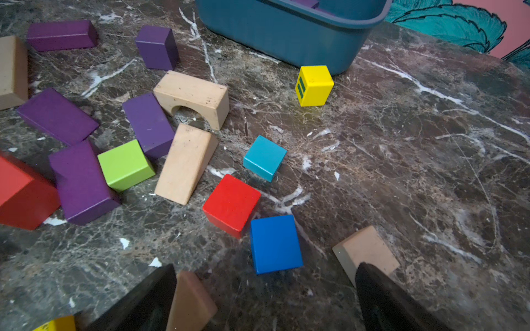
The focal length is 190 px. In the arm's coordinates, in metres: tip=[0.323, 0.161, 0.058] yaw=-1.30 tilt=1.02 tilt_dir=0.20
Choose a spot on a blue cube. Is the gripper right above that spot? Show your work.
Blue cube: pixel (275, 243)
Where the gripper would land: (256, 280)
Offset right in the image: about 0.008 m
Offset up in the image: about 0.018 m
Image right, in the arm's axes = (cos(yaw), sin(yaw)) = (cos(-1.30), sin(-1.30)) = (0.267, -0.964)
Image up, in the arm's axes = (-sin(yaw), cos(yaw)) = (0.964, 0.267)
Move = offset right * image right + offset up * image up = 0.008 * (0.267, -0.964) + 0.018 * (0.964, 0.267) = (0.019, -0.003) m
New position = tip + move = (0.323, 0.161) + (0.019, -0.003) = (0.342, 0.158) m
Length of the move = sqrt(0.019^2 + (-0.003)^2) = 0.019 m
Lined up (within 0.02 m)? 0.019 < 0.02, so yes
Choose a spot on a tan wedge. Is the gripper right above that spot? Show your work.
Tan wedge: pixel (187, 163)
Where the gripper would land: (256, 280)
Offset right in the image: about -0.061 m
Offset up in the image: about 0.077 m
Image right, in the arm's axes = (cos(yaw), sin(yaw)) = (cos(-1.30), sin(-1.30)) = (0.267, -0.964)
Image up, in the arm's axes = (-sin(yaw), cos(yaw)) = (0.964, 0.267)
Move = offset right * image right + offset up * image up = -0.061 * (0.267, -0.964) + 0.077 * (0.964, 0.267) = (0.058, 0.079) m
New position = tip + move = (0.323, 0.161) + (0.058, 0.079) = (0.381, 0.240) m
Length of the move = sqrt(0.058^2 + 0.079^2) = 0.098 m
Lined up (within 0.02 m)? 0.098 >= 0.02, so no
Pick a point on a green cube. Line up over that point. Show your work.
Green cube: pixel (124, 164)
Where the gripper would land: (256, 280)
Offset right in the image: about -0.108 m
Offset up in the image: about 0.074 m
Image right, in the arm's axes = (cos(yaw), sin(yaw)) = (cos(-1.30), sin(-1.30)) = (0.267, -0.964)
Image up, in the arm's axes = (-sin(yaw), cos(yaw)) = (0.964, 0.267)
Move = offset right * image right + offset up * image up = -0.108 * (0.267, -0.964) + 0.074 * (0.964, 0.267) = (0.042, 0.124) m
New position = tip + move = (0.323, 0.161) + (0.042, 0.124) = (0.365, 0.285) m
Length of the move = sqrt(0.042^2 + 0.124^2) = 0.131 m
Lined up already (within 0.02 m)? 0.131 >= 0.02, so no
